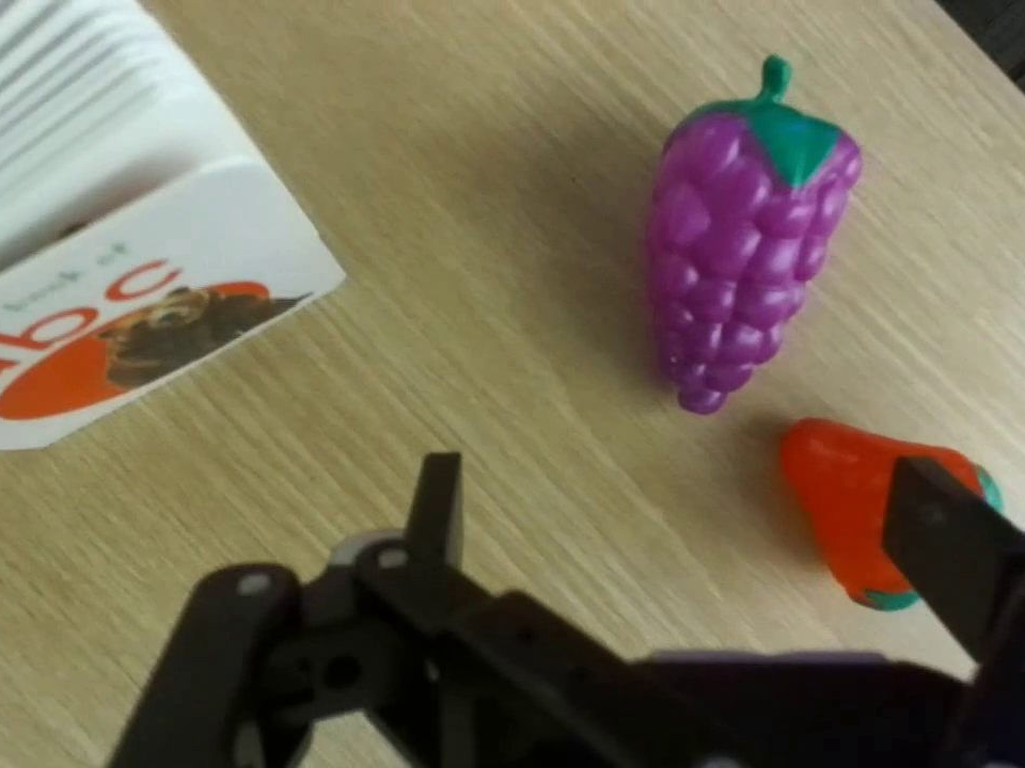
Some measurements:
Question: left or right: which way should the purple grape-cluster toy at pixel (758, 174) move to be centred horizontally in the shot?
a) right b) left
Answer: b

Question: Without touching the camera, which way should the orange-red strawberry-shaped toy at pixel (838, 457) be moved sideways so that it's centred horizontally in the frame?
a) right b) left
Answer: b

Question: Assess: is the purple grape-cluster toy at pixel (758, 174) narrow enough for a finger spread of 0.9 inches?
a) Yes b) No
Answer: b

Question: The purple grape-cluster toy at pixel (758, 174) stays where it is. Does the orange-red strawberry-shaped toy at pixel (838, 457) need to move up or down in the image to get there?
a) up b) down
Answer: a

